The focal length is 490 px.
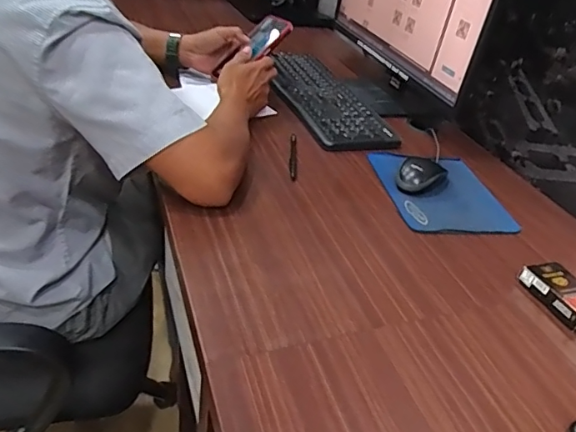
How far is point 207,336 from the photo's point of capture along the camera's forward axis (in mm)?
471

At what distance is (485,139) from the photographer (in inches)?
37.32

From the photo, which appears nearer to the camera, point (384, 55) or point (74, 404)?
point (74, 404)

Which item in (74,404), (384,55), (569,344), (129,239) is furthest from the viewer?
(384,55)

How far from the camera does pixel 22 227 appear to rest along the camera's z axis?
73.4 cm

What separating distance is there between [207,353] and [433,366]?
217 mm

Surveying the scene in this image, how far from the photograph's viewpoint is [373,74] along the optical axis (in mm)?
1100

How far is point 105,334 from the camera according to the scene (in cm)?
89.2

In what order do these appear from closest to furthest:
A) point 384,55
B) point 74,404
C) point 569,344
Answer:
point 569,344
point 74,404
point 384,55

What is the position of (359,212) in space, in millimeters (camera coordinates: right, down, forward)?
(99, -5, 669)

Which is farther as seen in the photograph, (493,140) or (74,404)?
(493,140)

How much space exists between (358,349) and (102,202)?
0.553 metres

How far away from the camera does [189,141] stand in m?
0.590

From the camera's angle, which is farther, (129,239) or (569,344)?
(129,239)

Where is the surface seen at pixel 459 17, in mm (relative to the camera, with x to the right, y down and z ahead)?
(289, -334, 804)

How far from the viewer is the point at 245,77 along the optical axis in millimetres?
848

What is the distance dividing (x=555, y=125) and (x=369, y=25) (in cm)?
45.7

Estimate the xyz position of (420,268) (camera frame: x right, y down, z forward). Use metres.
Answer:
(0.162, 0.064, 0.587)

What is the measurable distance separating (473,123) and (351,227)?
489 mm

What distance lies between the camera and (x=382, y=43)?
1.013 metres

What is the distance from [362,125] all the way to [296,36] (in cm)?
70.9

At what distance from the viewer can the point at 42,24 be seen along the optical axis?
0.568 metres

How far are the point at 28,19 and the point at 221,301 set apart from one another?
0.383 metres
